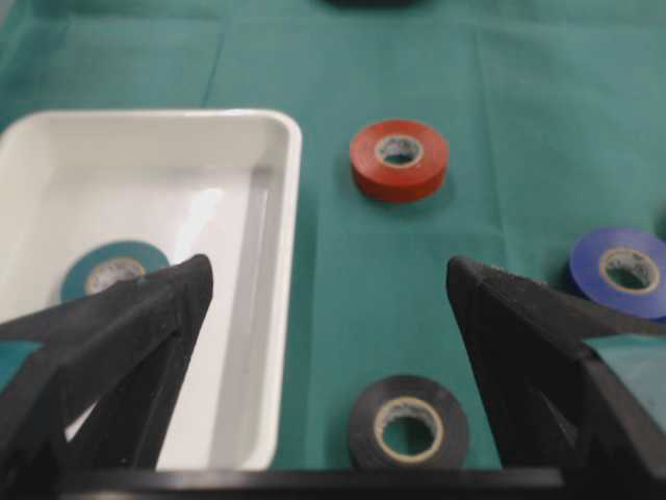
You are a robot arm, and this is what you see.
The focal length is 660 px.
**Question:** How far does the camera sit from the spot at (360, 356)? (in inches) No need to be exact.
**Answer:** 16 in.

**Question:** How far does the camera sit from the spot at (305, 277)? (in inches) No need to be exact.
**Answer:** 18 in.

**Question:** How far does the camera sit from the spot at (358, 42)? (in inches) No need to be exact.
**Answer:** 25 in.

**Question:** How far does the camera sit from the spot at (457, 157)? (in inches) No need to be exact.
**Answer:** 21 in.

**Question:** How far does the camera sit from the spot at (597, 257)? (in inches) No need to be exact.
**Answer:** 17 in.

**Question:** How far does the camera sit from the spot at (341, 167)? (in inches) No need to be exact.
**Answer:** 21 in.

